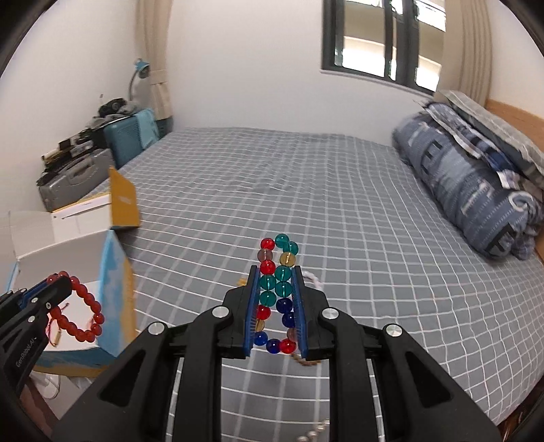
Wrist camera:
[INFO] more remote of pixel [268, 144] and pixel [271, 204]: pixel [268, 144]
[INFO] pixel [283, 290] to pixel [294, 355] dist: 221 mm
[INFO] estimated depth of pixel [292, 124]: 1114 mm
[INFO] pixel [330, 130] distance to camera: 1094 mm
